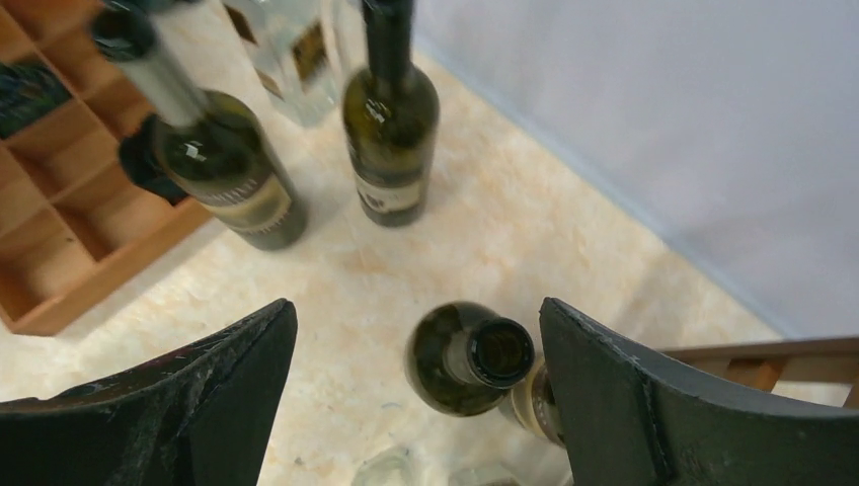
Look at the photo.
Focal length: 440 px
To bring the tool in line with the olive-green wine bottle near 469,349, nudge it right.
